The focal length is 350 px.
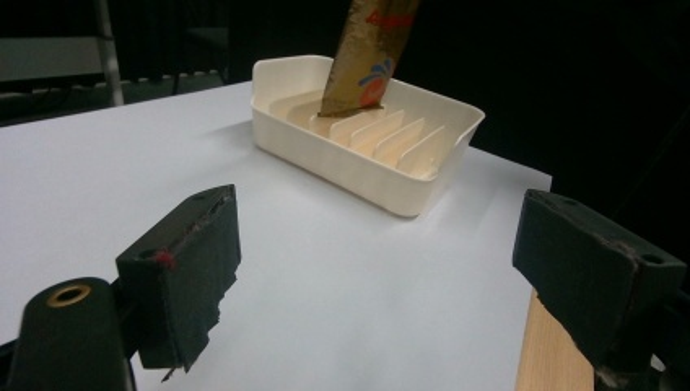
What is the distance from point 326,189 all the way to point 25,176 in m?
0.26

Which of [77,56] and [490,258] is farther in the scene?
[77,56]

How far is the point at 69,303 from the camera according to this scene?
6.0 centimetres

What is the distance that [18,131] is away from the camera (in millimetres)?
349

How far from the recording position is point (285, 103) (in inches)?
15.16

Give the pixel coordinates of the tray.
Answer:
[423, 173]

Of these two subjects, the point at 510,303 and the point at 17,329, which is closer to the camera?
the point at 17,329

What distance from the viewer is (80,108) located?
1752mm

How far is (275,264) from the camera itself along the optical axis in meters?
0.27

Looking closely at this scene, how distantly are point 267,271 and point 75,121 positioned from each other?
30.7 centimetres

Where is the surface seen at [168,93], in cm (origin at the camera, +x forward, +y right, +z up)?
(214.3, -107.8, 62.3)

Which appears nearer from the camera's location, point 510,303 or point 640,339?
point 640,339

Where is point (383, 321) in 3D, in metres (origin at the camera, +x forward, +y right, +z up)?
(0.240, 0.026, -0.085)

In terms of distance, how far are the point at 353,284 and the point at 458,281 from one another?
0.09 meters

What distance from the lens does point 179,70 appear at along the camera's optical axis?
2388 mm

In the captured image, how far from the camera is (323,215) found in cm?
32.7

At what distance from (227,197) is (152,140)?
0.34 meters

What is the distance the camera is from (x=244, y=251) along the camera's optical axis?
270mm
